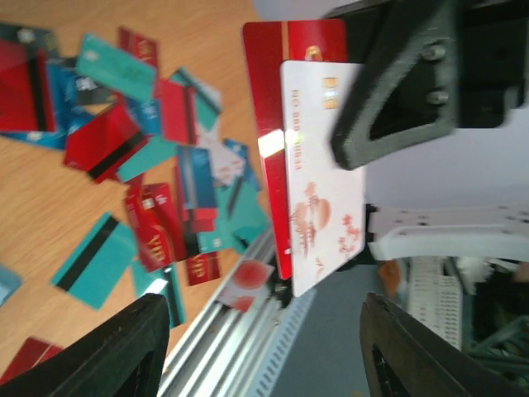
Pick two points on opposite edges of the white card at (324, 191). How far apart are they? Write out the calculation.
Actual span ≈ 8.3 cm
Edge pixels: (320, 62), (327, 275)
Span in pixels = √((327 - 320)² + (275 - 62)²) = 213 px
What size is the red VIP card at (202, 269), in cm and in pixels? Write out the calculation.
Actual span ≈ 3.6 cm
Edge pixels: (200, 254), (205, 281)
Span in pixels = √((205 - 200)² + (281 - 254)²) = 27 px
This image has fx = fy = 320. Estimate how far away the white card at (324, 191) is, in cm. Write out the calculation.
Distance = focal length · actual span / span in pixels = 320 · 8.3 / 213 = 12.5 cm
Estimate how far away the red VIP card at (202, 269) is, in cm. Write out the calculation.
Distance = focal length · actual span / span in pixels = 320 · 3.6 / 27 = 42.7 cm
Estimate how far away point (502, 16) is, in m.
0.135
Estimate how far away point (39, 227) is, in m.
0.289
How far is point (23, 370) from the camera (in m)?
0.263
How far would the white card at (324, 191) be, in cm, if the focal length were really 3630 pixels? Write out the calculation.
Distance = focal length · actual span / span in pixels = 3630 · 8.3 / 213 = 141.5 cm
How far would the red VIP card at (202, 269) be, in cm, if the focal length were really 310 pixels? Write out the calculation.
Distance = focal length · actual span / span in pixels = 310 · 3.6 / 27 = 41.3 cm
